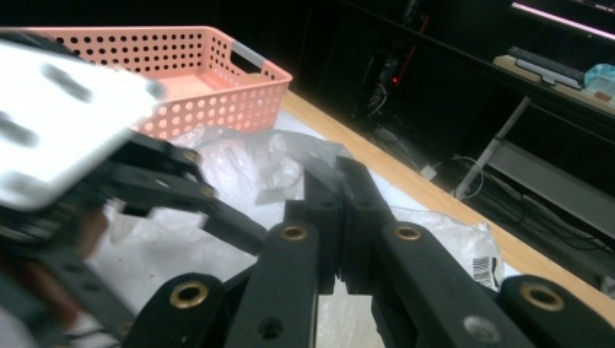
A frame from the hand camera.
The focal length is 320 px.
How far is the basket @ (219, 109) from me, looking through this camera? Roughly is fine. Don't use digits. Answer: three hundred seventy-six millimetres
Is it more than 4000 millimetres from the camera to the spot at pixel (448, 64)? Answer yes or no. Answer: no
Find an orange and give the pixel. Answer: not visible
